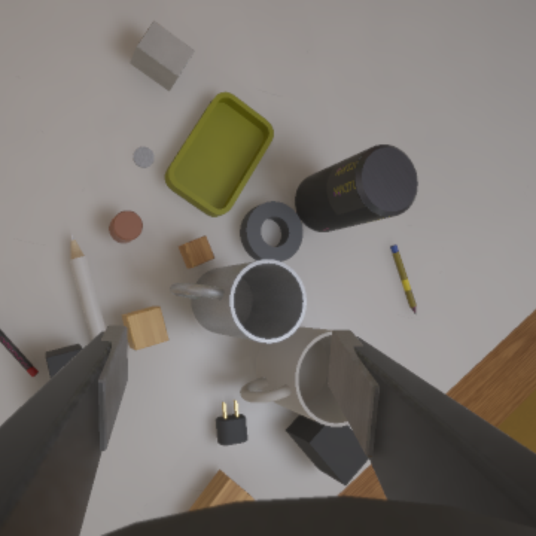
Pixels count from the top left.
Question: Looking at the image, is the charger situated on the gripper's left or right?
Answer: right

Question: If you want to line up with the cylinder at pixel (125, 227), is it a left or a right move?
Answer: left

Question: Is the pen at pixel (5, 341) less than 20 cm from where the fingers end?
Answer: No.

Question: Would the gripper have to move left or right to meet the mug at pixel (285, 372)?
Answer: right

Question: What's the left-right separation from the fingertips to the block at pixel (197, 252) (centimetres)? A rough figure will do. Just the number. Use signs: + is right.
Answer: -1

